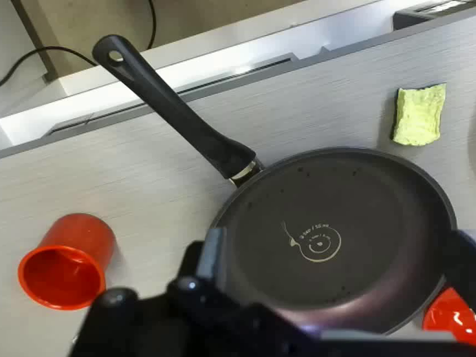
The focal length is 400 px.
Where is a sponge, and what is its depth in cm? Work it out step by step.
Pixel: (420, 102)
Edges: (415, 145), (422, 89)
Size in the image = √((422 − 415)² + (145 − 89)²) = 56 px
Physical size ≈ 6.2 cm
Distance = focal length × physical size ÷ size in the image = 400 × 6.2 ÷ 56 = 44.3 cm
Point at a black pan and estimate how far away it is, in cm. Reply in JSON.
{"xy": [337, 219], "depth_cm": 52.3}
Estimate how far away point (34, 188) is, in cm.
48.6
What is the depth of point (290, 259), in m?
0.549
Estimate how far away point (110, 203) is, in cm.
49.8
